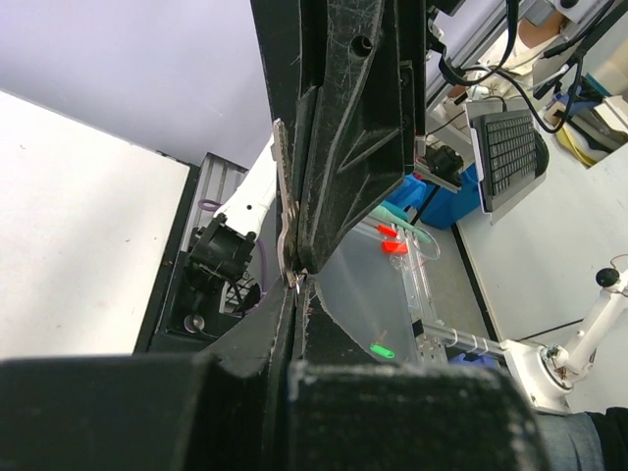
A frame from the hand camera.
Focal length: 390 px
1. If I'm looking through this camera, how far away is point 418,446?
Its depth is about 29 mm.
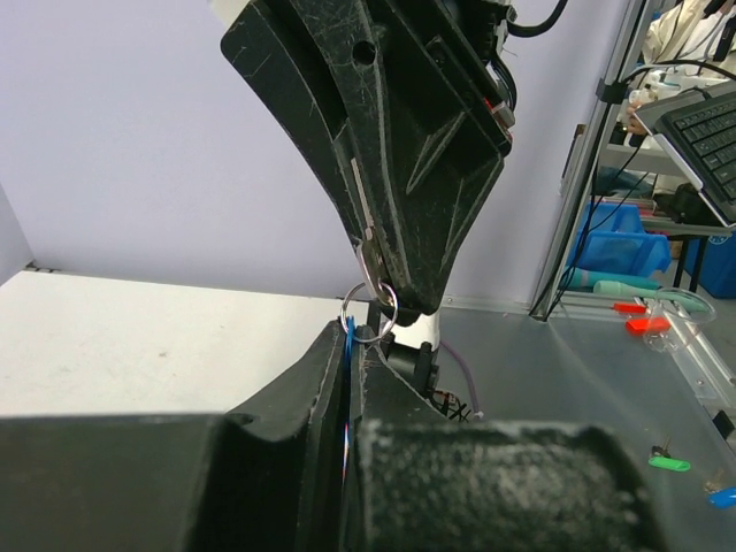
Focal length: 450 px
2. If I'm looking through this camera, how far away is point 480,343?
Its depth is about 776 mm.
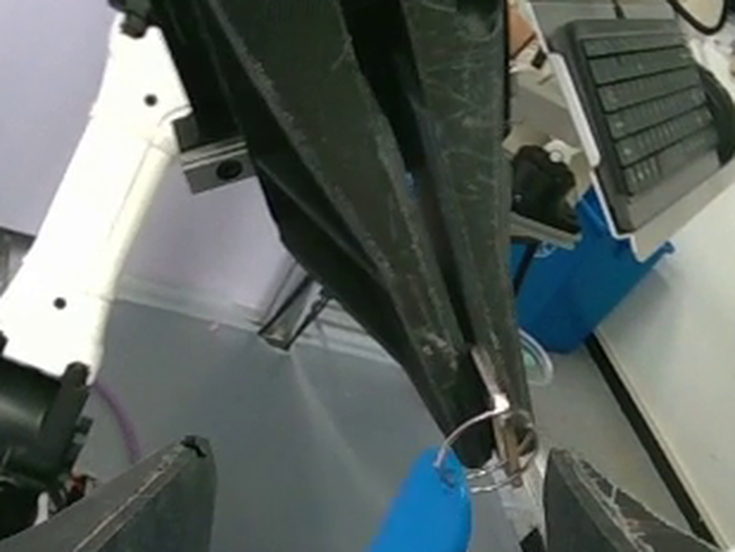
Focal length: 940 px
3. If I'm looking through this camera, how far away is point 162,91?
Its depth is about 511 mm.
